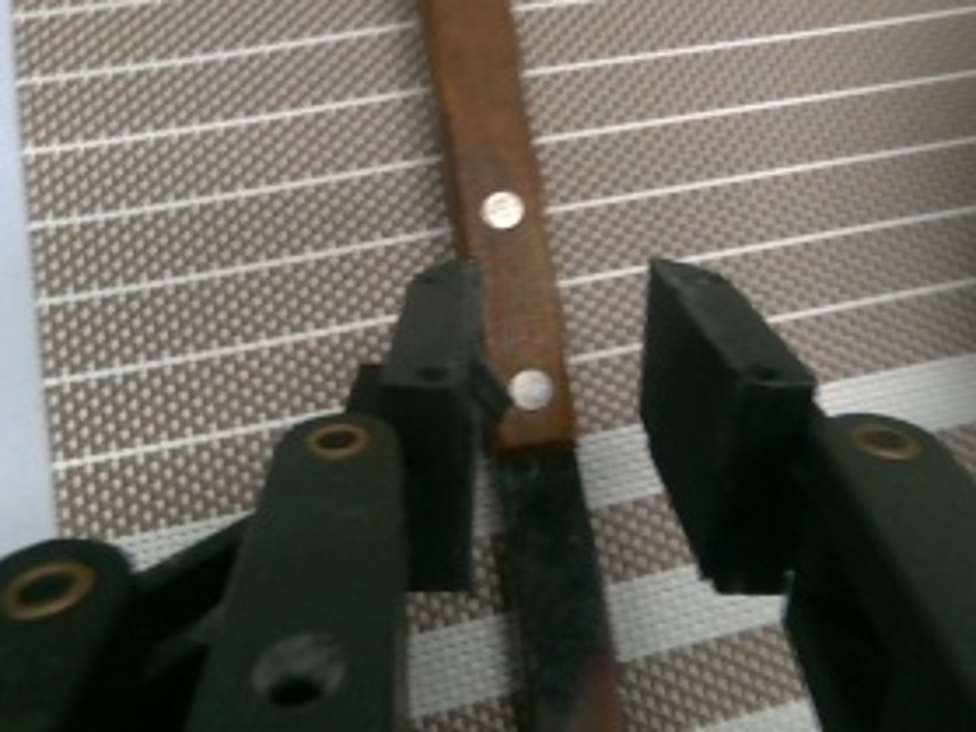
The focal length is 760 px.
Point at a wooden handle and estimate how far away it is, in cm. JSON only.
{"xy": [494, 183], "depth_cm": 11.7}
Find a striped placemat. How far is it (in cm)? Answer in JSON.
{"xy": [802, 50], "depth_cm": 13.9}
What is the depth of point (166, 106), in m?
0.13
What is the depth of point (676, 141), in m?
0.13
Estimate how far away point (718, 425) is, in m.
0.07
